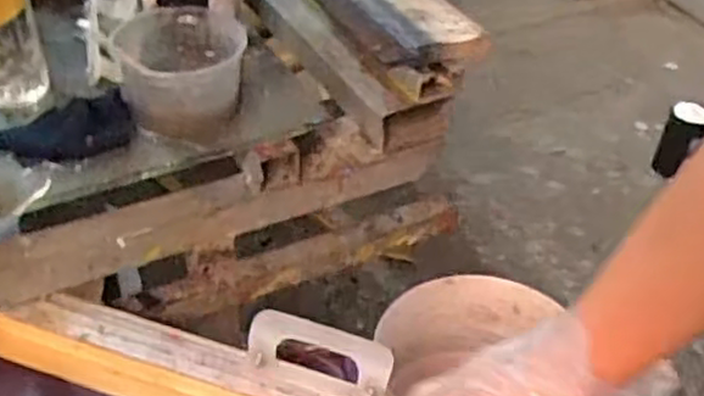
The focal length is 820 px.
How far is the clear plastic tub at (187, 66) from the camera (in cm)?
71.7
